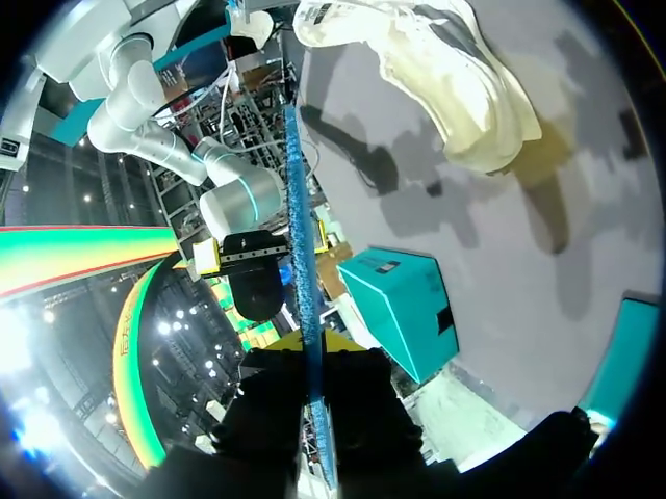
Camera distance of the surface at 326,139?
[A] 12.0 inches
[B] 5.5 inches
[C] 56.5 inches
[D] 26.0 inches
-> [D]
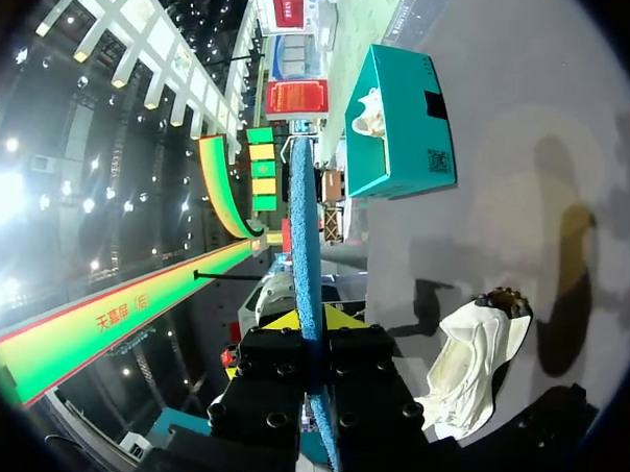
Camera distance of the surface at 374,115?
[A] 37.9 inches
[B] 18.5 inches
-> [B]
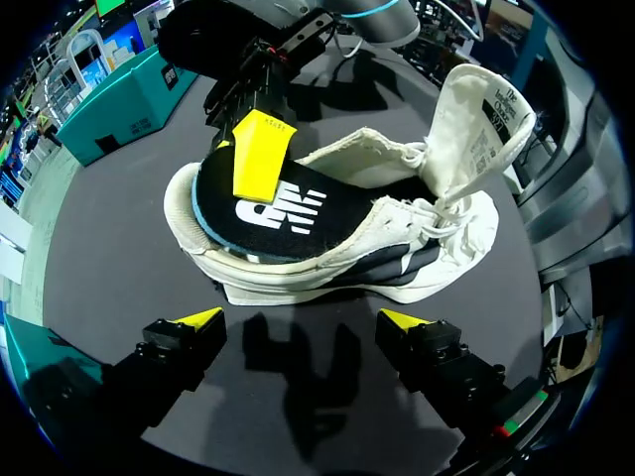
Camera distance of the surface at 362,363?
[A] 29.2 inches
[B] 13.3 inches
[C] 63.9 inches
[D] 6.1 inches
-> [D]
